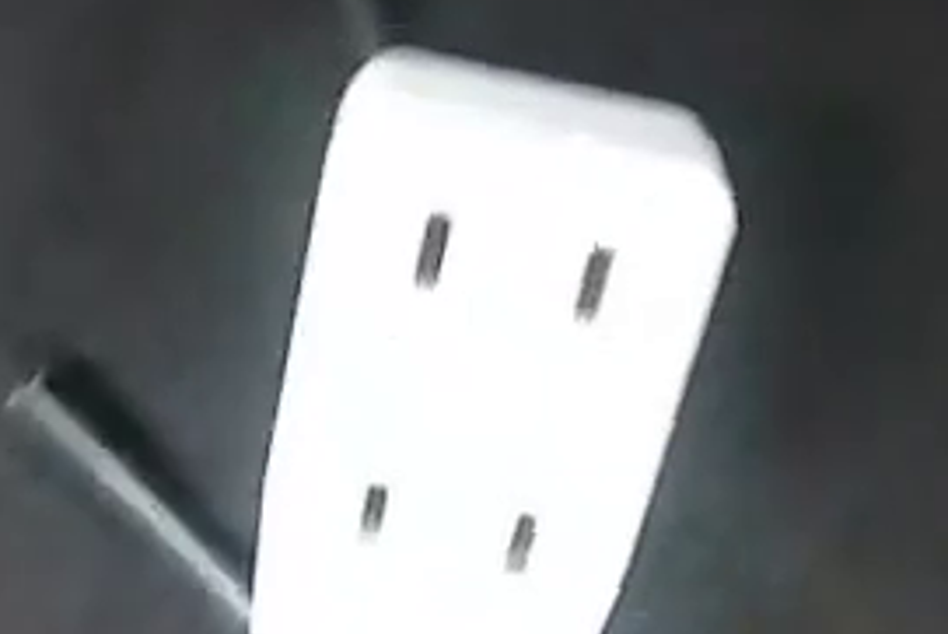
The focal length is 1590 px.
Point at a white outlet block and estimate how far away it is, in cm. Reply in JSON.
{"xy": [477, 387], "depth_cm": 12.0}
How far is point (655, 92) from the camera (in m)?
0.13
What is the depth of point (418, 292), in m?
0.12
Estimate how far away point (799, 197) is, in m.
0.13
